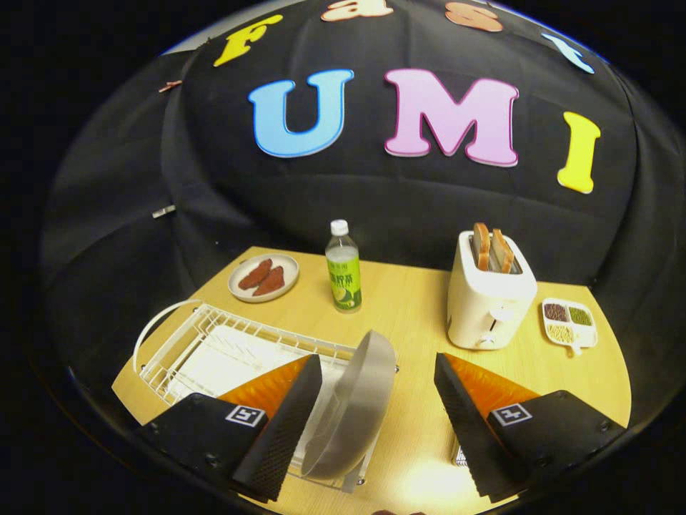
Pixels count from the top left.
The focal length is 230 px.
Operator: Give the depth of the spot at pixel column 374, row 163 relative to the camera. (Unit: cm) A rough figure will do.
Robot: ~55 cm
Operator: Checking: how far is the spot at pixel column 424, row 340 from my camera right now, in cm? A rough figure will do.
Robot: ~38 cm
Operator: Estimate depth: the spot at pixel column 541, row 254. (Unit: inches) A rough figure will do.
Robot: ~21 in
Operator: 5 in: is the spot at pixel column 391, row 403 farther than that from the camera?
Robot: yes
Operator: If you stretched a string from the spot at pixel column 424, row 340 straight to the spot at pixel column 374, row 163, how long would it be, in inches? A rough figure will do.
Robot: ~19 in
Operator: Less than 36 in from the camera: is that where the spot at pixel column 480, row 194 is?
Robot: yes
